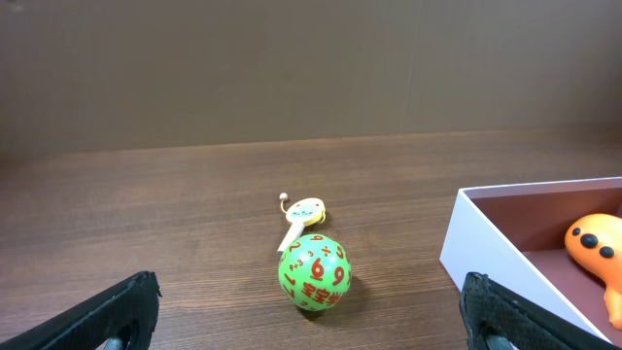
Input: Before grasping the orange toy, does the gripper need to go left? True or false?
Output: False.
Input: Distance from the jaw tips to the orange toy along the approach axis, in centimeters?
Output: 17.1
